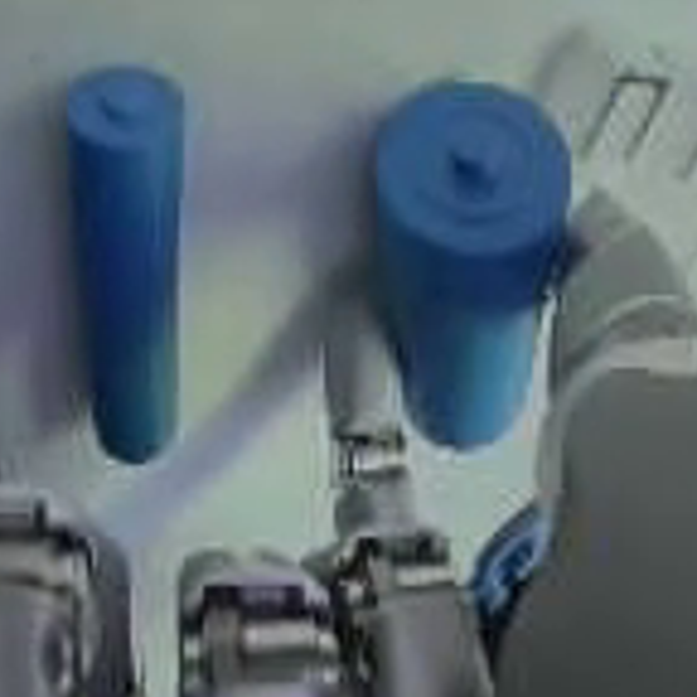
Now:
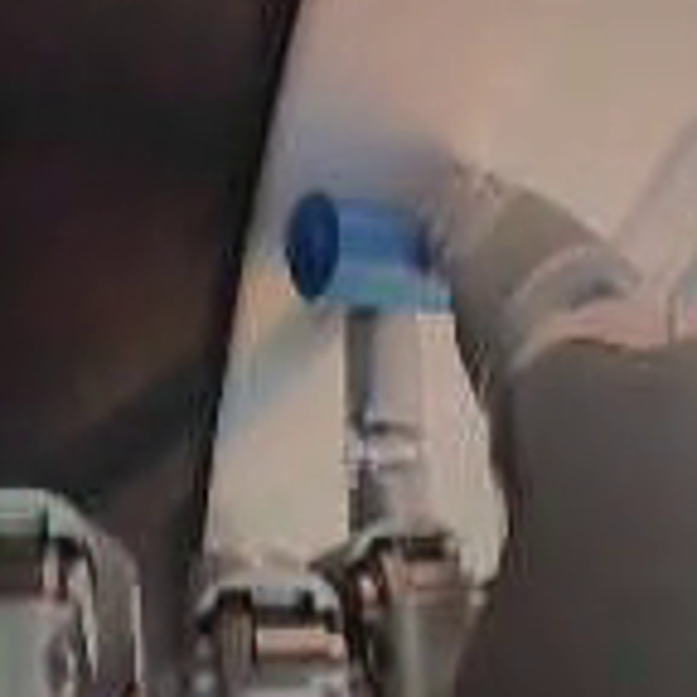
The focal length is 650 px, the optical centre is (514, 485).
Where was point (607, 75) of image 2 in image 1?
out of view
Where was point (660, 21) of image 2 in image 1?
out of view
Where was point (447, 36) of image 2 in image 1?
out of view
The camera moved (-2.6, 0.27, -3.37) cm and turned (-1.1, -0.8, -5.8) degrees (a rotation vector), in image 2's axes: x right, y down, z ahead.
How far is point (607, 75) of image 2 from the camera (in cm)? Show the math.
In image 1: out of view, so can't triangulate
Depth ≈ 11.8 cm
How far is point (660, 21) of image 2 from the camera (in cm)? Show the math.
In image 1: out of view, so can't triangulate
Depth ≈ 11.4 cm
